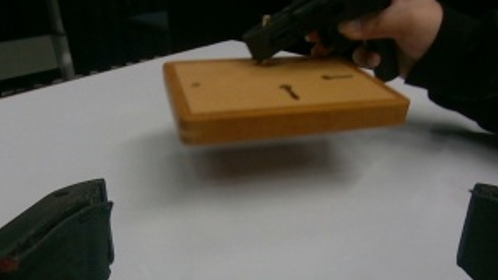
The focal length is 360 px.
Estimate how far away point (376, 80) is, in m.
0.288
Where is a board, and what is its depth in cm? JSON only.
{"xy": [282, 96], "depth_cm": 25.2}
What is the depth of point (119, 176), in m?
0.293
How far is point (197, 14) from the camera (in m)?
0.878
